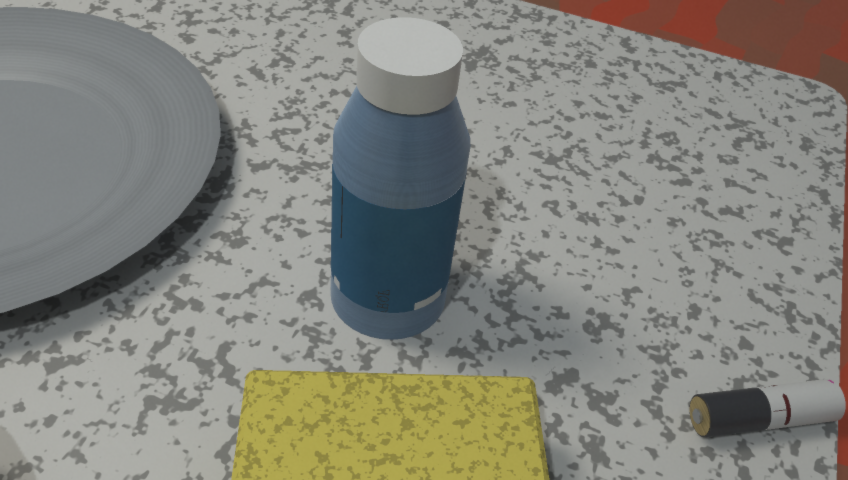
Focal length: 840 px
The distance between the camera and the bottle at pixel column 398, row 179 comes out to 25 centimetres.
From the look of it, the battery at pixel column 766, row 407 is 28 centimetres from the camera.
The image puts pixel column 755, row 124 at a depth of 41 centimetres.
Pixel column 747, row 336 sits 32 centimetres from the camera.
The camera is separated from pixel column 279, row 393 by 24 centimetres.
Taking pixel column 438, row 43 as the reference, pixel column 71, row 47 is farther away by 15 centimetres.
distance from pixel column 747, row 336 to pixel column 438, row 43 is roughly 17 centimetres
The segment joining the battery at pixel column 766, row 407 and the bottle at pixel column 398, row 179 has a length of 14 centimetres.
